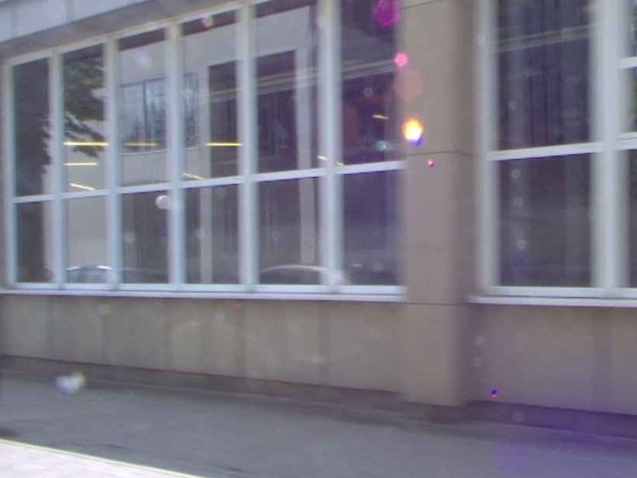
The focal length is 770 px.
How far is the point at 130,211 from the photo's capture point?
10.1 metres

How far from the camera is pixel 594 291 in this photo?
19.8ft

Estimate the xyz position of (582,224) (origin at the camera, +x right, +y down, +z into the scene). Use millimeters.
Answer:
(2506, -138, 6978)

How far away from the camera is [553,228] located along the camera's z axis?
7193mm

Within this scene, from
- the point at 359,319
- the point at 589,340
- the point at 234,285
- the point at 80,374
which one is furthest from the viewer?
the point at 80,374

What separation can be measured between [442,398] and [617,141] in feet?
8.26

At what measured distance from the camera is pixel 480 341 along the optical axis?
6.50 metres

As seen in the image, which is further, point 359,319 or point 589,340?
point 359,319

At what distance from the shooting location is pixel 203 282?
9.12 metres

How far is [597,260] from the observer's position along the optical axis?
7006 millimetres

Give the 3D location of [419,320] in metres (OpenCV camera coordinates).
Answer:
(0.88, 0.68, 6.54)

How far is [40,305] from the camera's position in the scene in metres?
11.0

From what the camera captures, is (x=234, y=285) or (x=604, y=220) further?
(x=234, y=285)

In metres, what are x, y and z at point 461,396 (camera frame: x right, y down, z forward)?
(1.21, 1.28, 6.32)

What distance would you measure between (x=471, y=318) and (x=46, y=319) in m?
6.55

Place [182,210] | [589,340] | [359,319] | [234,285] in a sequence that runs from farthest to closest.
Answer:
[182,210] > [234,285] > [359,319] > [589,340]

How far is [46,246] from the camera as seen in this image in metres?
11.8

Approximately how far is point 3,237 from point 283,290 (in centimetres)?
524

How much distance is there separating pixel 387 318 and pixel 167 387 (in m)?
3.13

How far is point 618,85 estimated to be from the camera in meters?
5.91

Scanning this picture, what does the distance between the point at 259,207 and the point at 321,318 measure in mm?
1520

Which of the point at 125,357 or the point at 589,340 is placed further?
the point at 125,357

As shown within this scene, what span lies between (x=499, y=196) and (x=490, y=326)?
1142 millimetres
